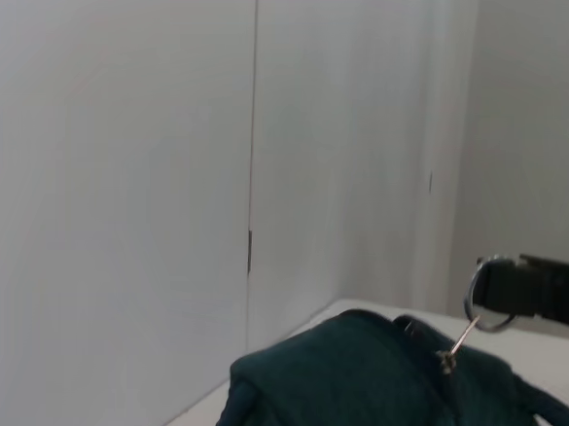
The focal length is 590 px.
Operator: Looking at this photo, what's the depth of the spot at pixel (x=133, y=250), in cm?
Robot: Maybe 42.0 cm.
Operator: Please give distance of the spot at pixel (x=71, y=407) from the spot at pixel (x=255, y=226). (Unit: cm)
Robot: approx 24.6 cm
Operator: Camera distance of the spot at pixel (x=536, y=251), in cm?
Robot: Somewhere near 150.1 cm.
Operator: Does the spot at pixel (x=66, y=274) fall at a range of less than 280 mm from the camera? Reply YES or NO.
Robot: NO.
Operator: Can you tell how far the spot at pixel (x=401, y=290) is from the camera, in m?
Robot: Looks like 1.152 m.
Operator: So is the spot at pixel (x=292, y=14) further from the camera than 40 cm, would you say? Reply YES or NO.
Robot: YES.
